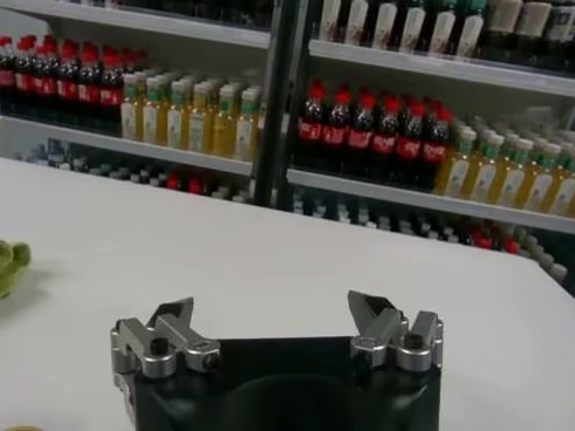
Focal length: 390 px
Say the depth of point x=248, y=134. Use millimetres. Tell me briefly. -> Close to 1153 millimeters.
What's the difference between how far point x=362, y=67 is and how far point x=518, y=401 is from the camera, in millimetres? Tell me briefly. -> About 923 millimeters further away.
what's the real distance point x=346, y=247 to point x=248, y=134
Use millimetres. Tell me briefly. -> It's about 666 millimeters.
